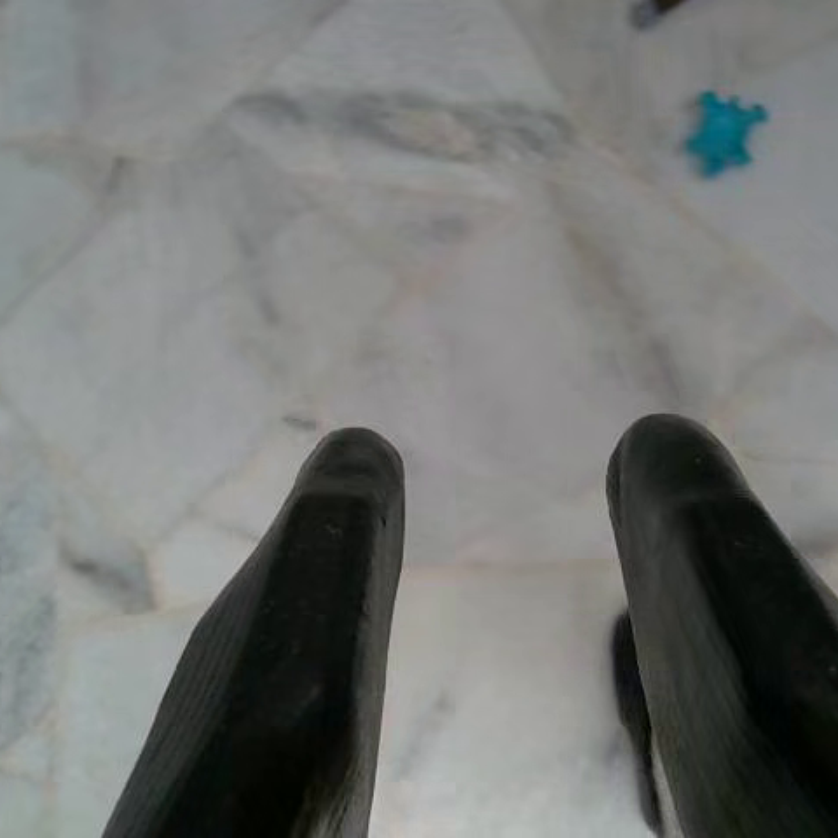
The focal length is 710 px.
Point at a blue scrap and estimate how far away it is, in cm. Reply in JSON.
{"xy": [725, 133], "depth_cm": 76.1}
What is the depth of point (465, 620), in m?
0.65
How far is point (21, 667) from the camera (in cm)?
67.3
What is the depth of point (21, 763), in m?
0.65
